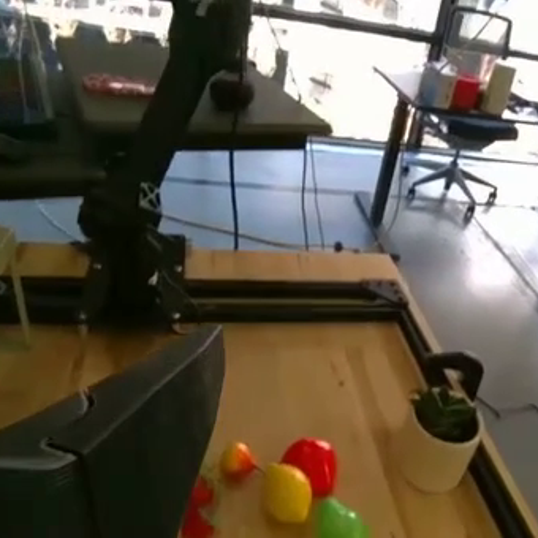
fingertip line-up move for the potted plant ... right: 8.1 centimeters / down: 28.3 centimeters
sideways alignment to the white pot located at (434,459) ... right: 7.4 centimeters
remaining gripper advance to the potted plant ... 31.4 centimeters
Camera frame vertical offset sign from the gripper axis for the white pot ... down
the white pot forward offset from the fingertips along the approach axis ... 29.9 centimeters
